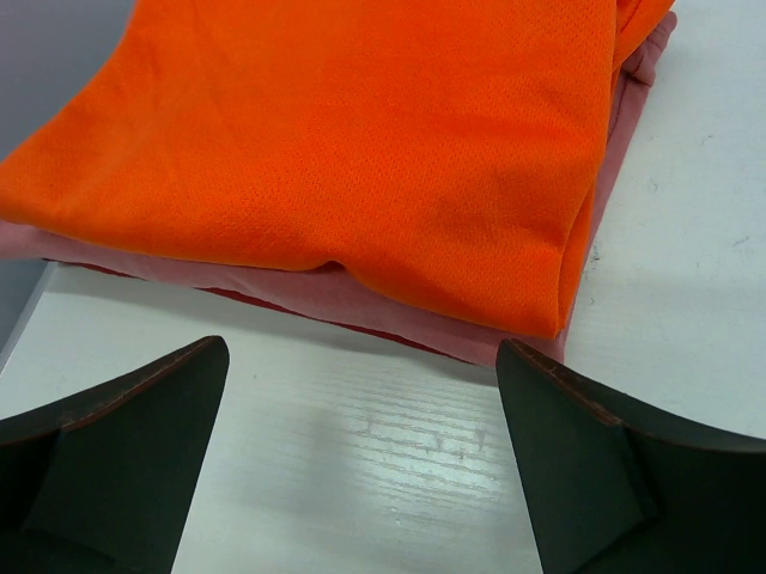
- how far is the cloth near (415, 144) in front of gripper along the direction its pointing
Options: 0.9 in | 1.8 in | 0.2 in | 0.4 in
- 1.8 in
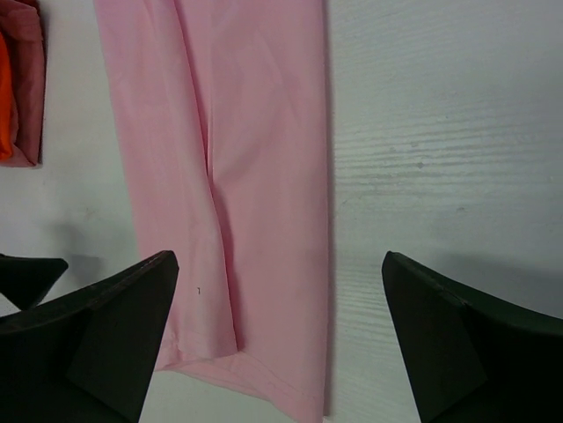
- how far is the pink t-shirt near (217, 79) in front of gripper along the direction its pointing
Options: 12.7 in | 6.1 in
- 6.1 in
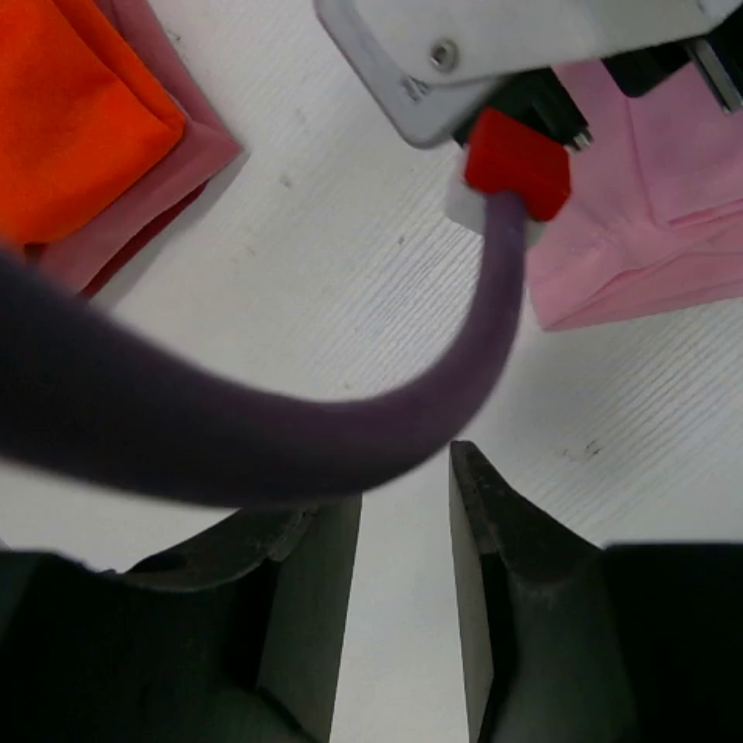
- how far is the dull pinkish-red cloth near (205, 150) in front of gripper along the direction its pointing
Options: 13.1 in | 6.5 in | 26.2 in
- 6.5 in
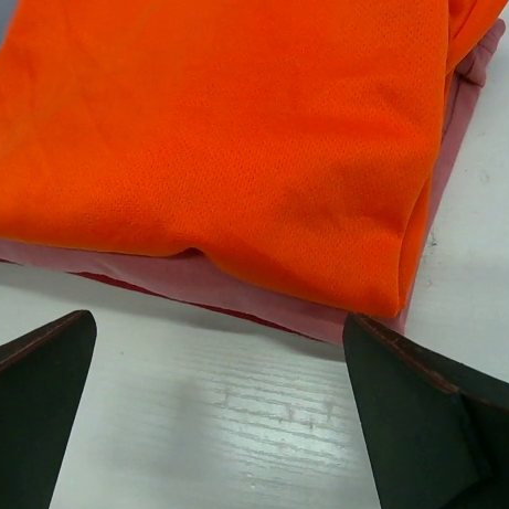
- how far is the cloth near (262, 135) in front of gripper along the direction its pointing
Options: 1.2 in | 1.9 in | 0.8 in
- 1.9 in
